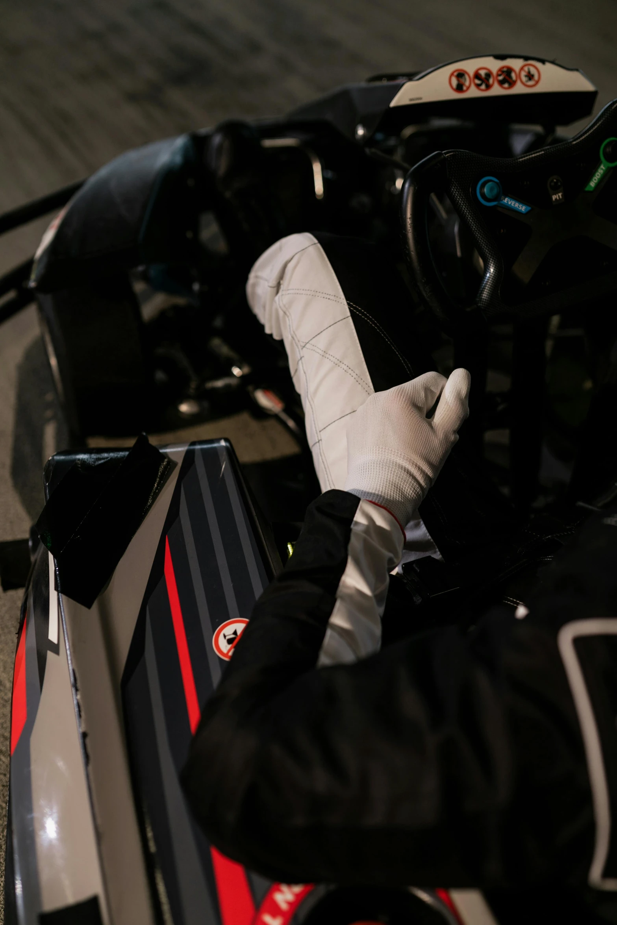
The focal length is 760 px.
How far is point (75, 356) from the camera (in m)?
0.986
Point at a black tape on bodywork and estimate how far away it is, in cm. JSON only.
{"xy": [99, 515], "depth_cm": 66.0}
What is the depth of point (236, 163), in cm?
100.3
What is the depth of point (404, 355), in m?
0.752
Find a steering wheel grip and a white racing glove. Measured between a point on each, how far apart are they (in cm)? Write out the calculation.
Steering wheel grip: pixel (420, 241), depth ≈ 68.9 cm
White racing glove: pixel (404, 439), depth ≈ 66.1 cm
Gap across the image ≈ 18.0 cm
Depth gap = 68.9 − 66.1 = 2.8 cm
Straight-line distance = √(gap across the image² + depth gap²) = √(18.0² + 2.8²) = 18.2 cm
